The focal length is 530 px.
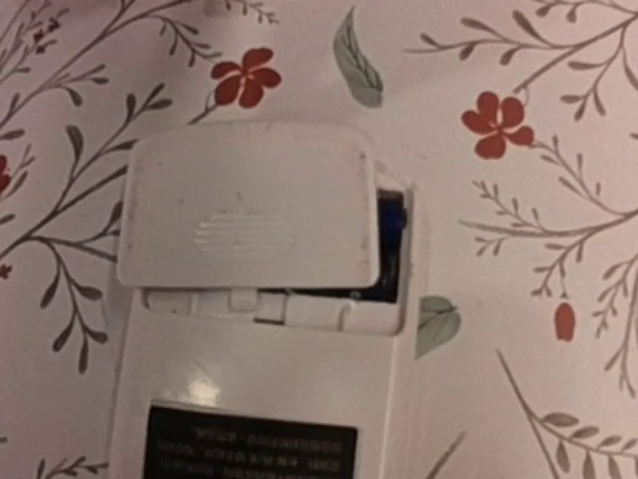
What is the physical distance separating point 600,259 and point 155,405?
101mm

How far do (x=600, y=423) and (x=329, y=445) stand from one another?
0.06 meters

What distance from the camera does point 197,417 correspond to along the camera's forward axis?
0.283 feet

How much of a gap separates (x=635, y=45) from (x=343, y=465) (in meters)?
0.14

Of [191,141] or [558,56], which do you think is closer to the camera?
[191,141]

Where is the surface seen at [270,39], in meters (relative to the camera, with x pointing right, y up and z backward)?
(-0.012, 0.052, -0.131)

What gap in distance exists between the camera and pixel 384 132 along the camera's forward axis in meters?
0.12

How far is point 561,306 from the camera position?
0.11 metres

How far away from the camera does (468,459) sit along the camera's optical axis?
0.327 feet

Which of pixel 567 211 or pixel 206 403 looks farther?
pixel 567 211

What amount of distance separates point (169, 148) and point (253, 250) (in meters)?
0.03

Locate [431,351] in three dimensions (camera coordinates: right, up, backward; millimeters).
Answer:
(24, -23, -107)

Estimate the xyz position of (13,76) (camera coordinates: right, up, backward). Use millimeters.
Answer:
(-88, 49, -131)

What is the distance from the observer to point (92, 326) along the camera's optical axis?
0.11 meters

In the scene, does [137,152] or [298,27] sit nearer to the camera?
[137,152]

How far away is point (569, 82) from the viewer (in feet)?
0.41

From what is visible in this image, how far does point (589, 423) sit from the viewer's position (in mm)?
101

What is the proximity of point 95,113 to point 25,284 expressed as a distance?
0.154 feet

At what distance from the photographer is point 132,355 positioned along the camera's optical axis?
3.55 inches

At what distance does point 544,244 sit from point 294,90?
69mm

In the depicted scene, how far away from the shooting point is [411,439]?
0.332 feet
